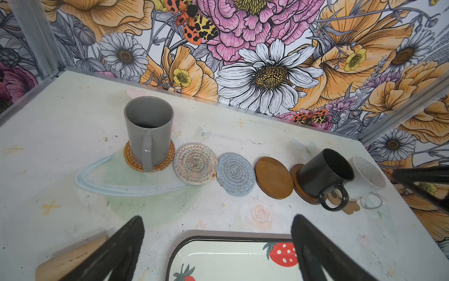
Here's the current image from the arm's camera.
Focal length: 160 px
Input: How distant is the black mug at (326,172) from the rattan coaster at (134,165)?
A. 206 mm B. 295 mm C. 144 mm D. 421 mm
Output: D. 421 mm
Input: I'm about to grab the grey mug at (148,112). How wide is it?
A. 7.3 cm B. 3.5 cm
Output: A. 7.3 cm
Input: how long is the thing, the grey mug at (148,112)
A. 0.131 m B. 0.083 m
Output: A. 0.131 m
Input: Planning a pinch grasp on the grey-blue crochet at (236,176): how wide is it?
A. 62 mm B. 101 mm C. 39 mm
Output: B. 101 mm
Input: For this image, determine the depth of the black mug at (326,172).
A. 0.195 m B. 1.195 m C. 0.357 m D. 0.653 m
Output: C. 0.357 m
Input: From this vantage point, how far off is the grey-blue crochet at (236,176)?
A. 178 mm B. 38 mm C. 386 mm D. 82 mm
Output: C. 386 mm
